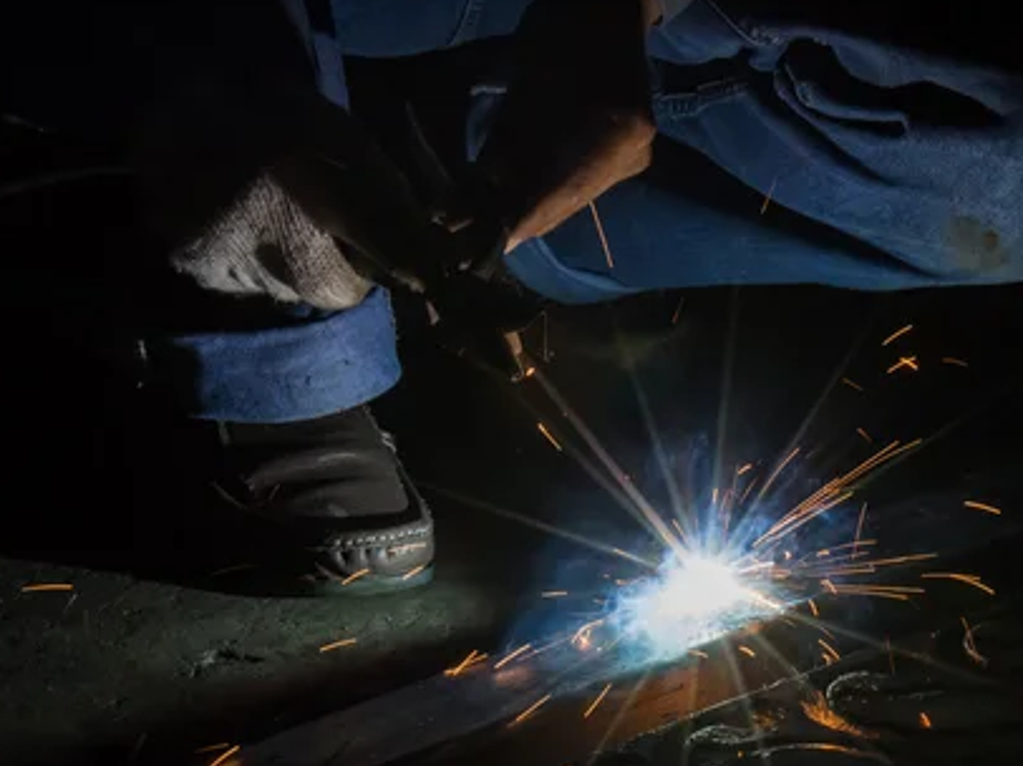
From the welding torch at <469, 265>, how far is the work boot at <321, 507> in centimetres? 29.2 centimeters
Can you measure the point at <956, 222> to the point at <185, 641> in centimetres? 59.6 centimeters
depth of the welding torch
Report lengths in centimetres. 83.1 centimeters
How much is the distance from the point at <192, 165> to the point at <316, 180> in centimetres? 8.4 centimeters
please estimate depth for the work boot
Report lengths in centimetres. 105.4 centimeters
